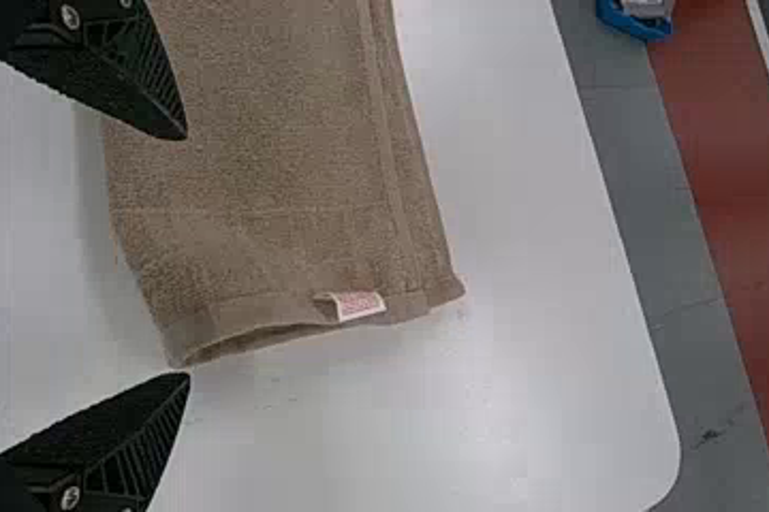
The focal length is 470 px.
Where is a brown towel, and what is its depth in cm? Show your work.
Location: (276, 212)
Edges: (109, 196), (416, 132)
Size in the image = sqrt((416 - 109)^2 + (196 - 132)^2) = 314 px
Physical size: about 17.4 cm
Depth = focal length * physical size / size in the image = 470 * 17.4 / 314 = 26.0 cm
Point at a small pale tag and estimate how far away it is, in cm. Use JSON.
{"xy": [359, 304], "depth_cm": 22.8}
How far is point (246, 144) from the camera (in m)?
0.246
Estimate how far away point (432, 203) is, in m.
0.285
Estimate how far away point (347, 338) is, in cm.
25.3
